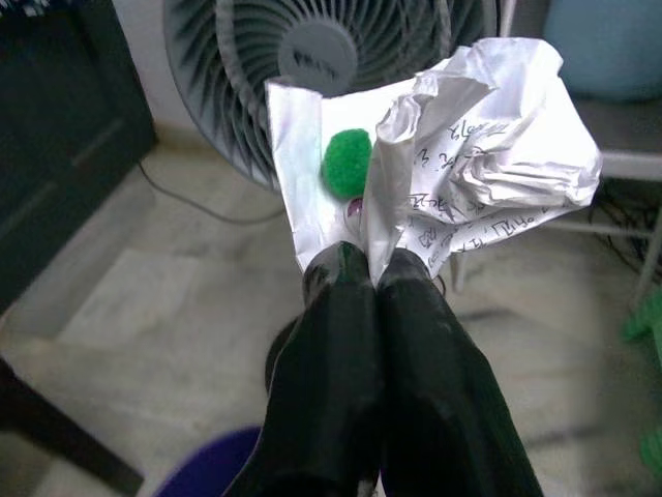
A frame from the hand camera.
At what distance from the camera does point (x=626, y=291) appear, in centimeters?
95.0 cm
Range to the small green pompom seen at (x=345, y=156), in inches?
4.6 in
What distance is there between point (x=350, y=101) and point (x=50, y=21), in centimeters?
112.9 cm
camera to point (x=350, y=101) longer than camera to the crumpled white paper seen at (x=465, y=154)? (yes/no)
yes
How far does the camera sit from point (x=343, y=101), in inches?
5.3 in
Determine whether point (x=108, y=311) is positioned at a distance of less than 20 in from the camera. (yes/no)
no
